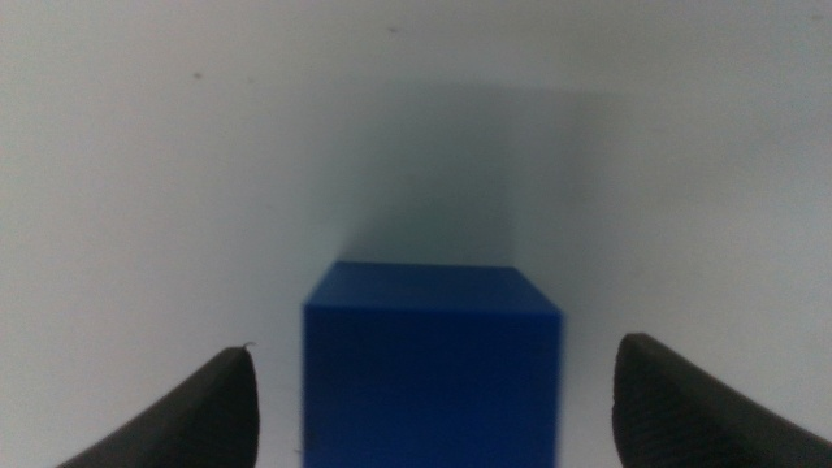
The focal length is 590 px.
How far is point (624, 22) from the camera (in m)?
0.164
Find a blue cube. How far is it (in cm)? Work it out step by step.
Position in the image: (432, 338)
Opposite edges: (304, 365), (558, 365)
Span in the image = 558 - 304 = 254 px
Real span: about 5.3 cm
Depth = focal length * real span / span in the image = 590 * 5.3 / 254 = 12.3 cm
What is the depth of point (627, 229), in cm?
17.1
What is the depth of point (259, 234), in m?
0.170
